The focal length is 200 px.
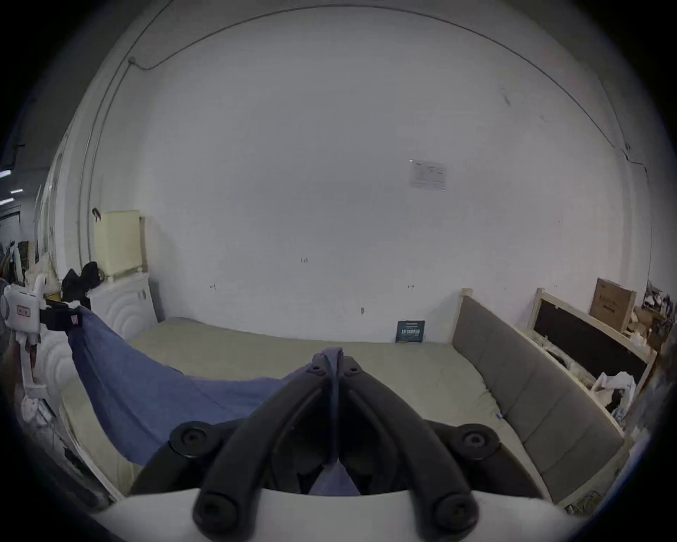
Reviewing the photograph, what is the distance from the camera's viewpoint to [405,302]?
1.114m

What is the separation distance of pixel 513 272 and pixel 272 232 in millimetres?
1582

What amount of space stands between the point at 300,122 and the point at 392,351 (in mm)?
1395

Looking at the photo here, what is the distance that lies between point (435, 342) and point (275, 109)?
1730 mm

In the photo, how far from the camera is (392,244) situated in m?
1.050

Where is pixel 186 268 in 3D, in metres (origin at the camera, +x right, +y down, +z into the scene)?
(-1.068, -0.023, 1.147)

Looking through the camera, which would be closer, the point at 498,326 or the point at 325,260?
the point at 498,326

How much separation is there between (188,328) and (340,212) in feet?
4.058

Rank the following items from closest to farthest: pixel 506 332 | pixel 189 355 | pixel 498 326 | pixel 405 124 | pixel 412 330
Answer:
1. pixel 506 332
2. pixel 498 326
3. pixel 189 355
4. pixel 405 124
5. pixel 412 330

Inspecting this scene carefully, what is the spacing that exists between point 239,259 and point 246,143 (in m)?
0.710

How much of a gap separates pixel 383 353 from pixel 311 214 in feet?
2.783

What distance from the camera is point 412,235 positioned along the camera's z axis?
1.033 m

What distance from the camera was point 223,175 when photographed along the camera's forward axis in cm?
100.7

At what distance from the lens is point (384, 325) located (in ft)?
3.767

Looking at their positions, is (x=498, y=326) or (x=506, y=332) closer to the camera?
(x=506, y=332)

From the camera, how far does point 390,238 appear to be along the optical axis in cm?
104.3

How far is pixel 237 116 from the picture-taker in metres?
0.917

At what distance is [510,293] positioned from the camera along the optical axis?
106.3 cm

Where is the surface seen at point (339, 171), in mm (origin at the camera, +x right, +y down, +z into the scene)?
(4, -530, 982)

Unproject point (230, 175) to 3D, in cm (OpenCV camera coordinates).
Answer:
(-65.2, -57.9, 100.5)

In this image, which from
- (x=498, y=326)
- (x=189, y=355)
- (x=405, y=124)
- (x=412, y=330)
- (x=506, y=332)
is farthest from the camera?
(x=412, y=330)

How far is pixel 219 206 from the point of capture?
3.441 ft

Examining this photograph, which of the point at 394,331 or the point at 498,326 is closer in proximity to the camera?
the point at 498,326
